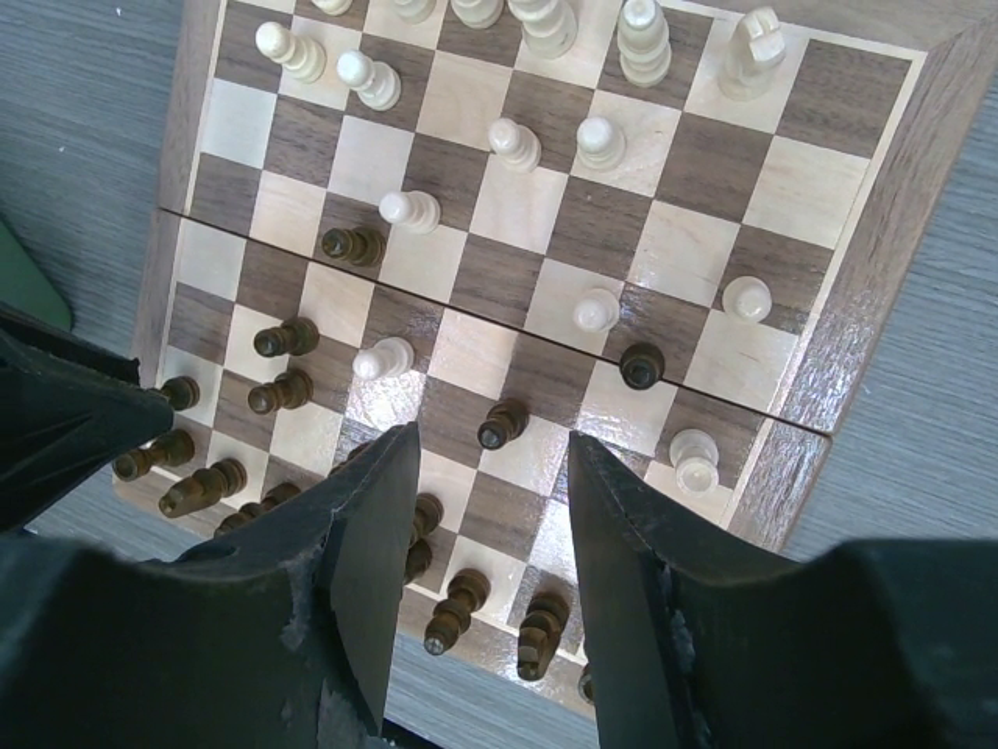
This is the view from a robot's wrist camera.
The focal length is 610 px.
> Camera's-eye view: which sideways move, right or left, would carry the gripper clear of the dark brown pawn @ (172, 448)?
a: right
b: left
a
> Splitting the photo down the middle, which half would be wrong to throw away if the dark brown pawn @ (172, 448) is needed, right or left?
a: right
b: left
b
